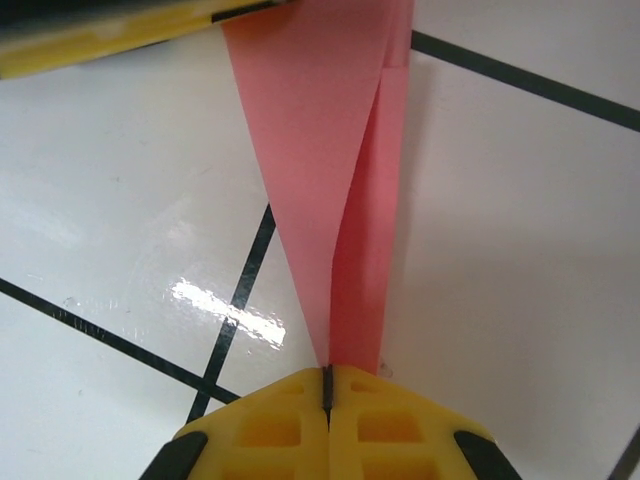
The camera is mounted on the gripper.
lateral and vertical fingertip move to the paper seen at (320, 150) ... Left: 0.2 centimetres; up: 5.2 centimetres.
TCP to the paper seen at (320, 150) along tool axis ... 2.0 centimetres.
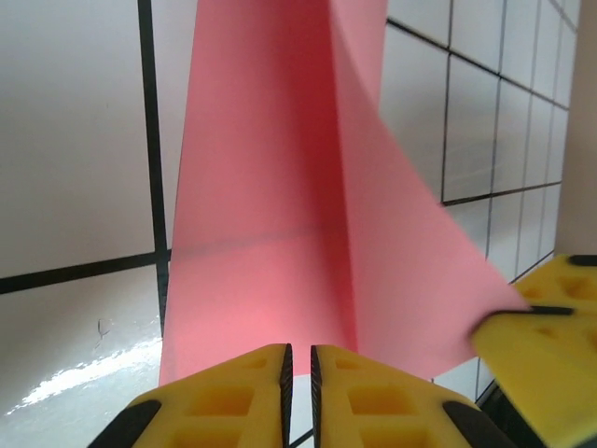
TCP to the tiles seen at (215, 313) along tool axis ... 3.5 centimetres.
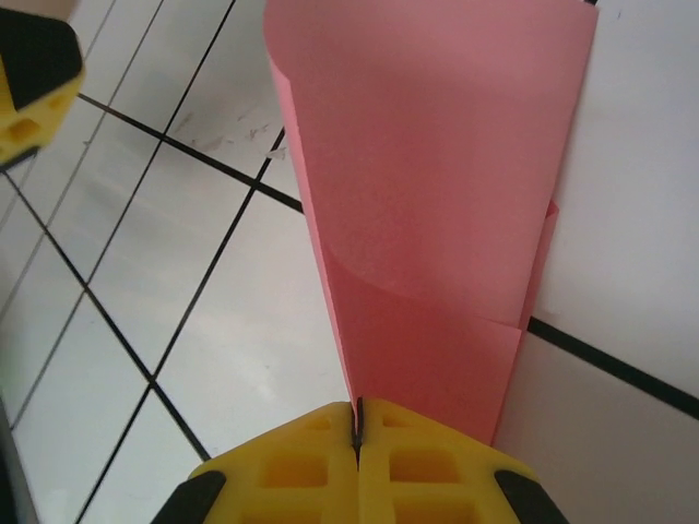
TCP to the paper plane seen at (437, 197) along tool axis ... 5.2 centimetres.
